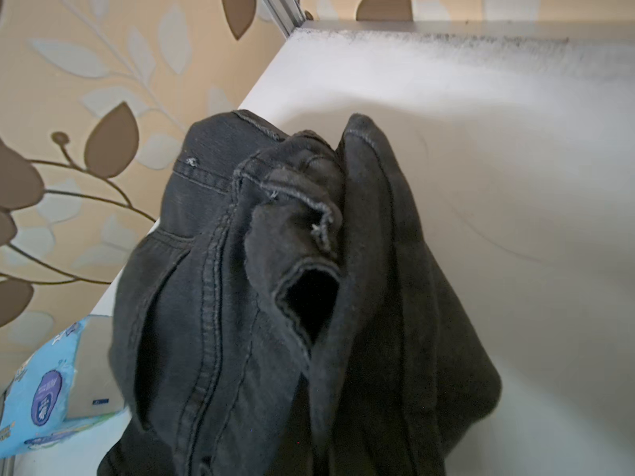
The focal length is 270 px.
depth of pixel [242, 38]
Pixel [242, 38] sits about 44.5 centimeters away.

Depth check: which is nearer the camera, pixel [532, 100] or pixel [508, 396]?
Pixel [508, 396] is closest.

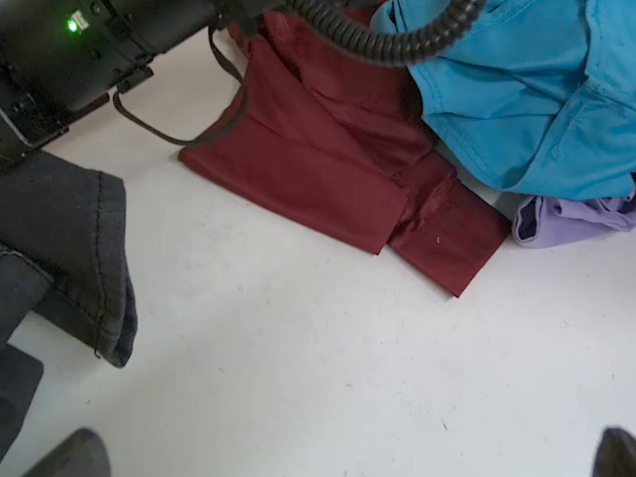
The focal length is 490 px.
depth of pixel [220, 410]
Pixel [220, 410] sits about 31.7 centimeters away.

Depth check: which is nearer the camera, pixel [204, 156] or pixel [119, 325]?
Pixel [119, 325] is closest.

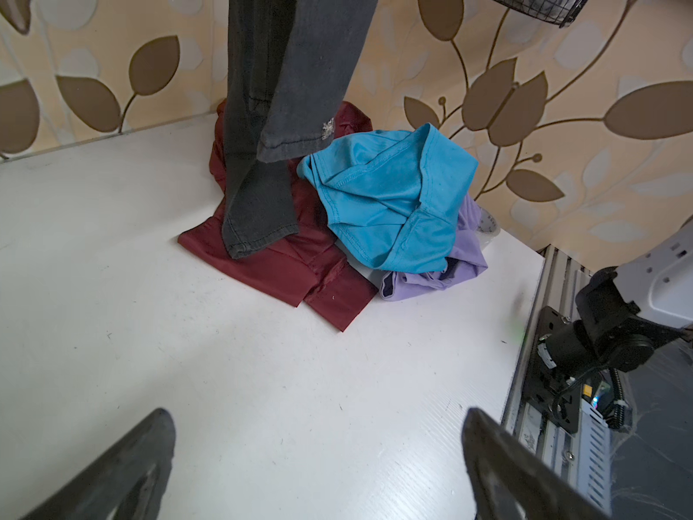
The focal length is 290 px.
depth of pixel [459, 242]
Pixel [459, 242] sits about 48.4 centimeters away.

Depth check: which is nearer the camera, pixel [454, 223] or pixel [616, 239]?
Pixel [454, 223] is closest.

